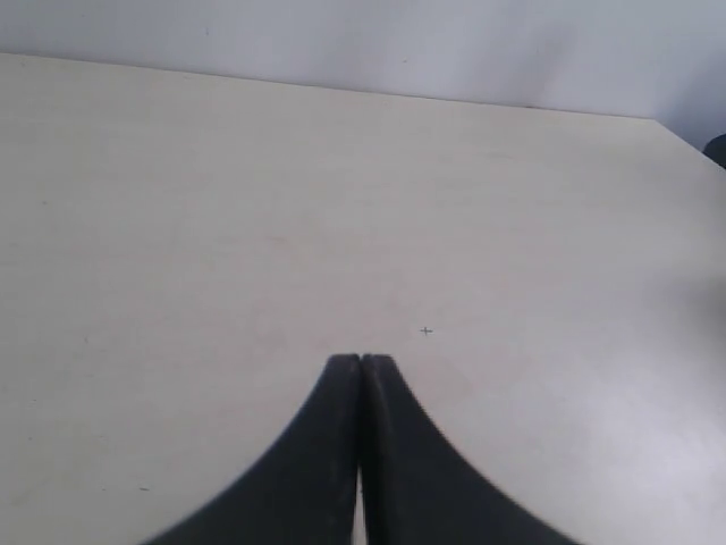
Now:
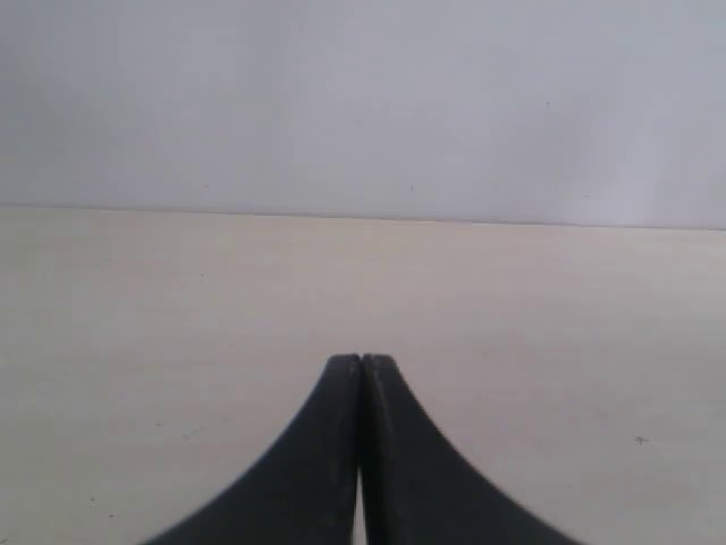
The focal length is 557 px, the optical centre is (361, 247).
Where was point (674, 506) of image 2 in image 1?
[447, 396]
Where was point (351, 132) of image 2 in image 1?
out of view
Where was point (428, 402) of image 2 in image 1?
[200, 302]
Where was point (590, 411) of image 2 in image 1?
[378, 300]
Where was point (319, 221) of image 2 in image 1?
[78, 67]
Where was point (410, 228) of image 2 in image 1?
[202, 84]
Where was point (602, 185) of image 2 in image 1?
[418, 50]
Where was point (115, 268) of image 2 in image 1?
out of view
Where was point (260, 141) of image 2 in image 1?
out of view
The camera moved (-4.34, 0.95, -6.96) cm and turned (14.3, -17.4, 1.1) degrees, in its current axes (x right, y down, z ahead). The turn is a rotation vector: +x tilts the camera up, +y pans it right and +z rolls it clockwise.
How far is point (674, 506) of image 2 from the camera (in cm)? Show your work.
Match in image 1: (447, 396)
Lens distortion: small
With the camera's turn undone = (447, 396) rotated by (-14.3, 17.4, -1.1) degrees = (663, 583)
Parallax in y = 583 - 506 = 77 px
Pixels from centre = 583 - 247 = 336 px
Depth = (focal length · move down - pixels from centre · move ahead) / parallax = (557 · 0.95 - 336 · (-6.96)) / 77 = (529.15 - (-2338.56)) / 77 = 2867.71 / 77 = 37.2 cm
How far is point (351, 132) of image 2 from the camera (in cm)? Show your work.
Match in image 1: out of view, so can't triangulate
Estimated depth ≈ 67.9 cm
